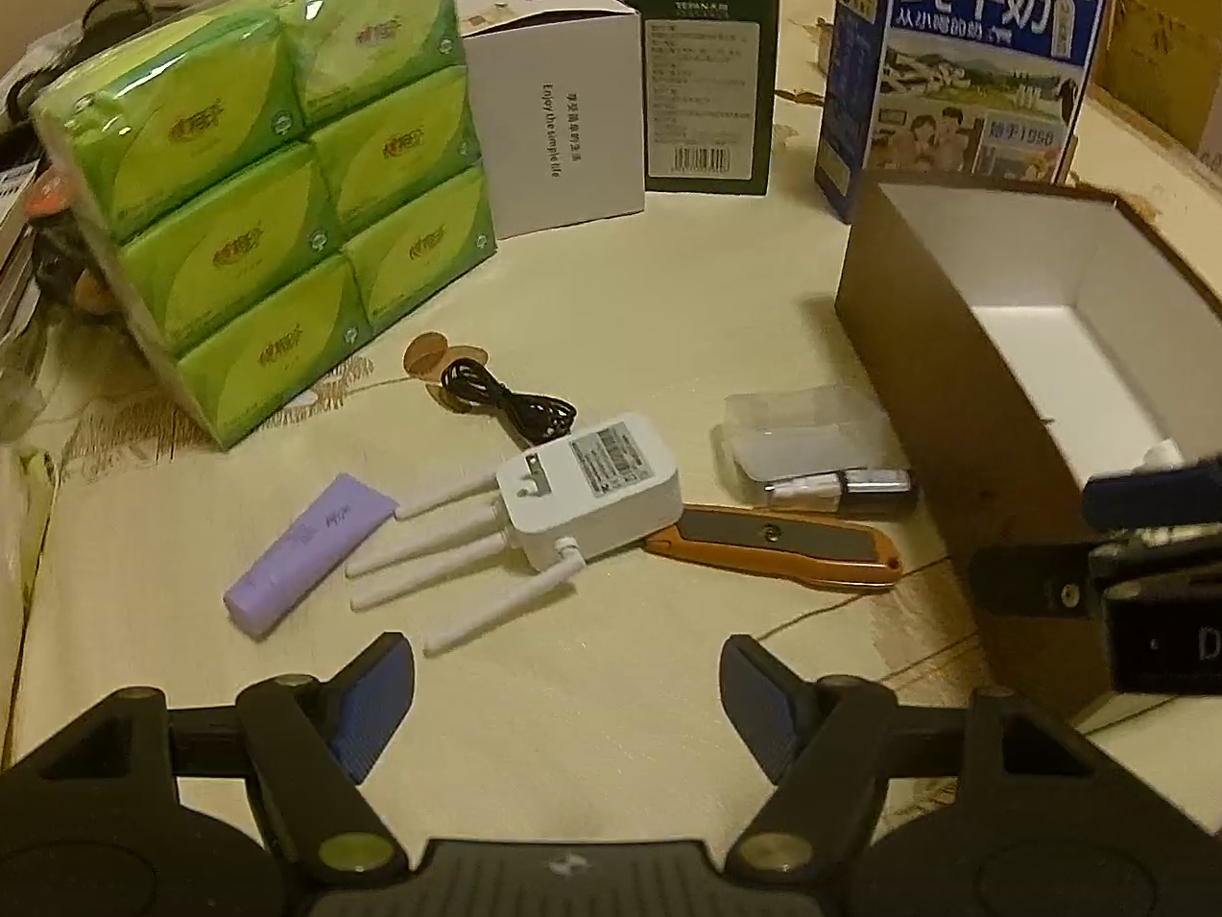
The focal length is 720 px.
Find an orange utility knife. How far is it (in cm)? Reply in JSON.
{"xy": [813, 549], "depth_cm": 34.4}
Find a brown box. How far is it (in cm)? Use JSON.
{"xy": [1026, 328], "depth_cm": 47.2}
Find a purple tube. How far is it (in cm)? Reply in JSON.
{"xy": [348, 510], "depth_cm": 38.8}
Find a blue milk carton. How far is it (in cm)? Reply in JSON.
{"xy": [962, 37], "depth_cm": 42.5}
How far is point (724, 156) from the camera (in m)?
0.578
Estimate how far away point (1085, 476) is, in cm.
37.9
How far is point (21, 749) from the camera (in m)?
0.301
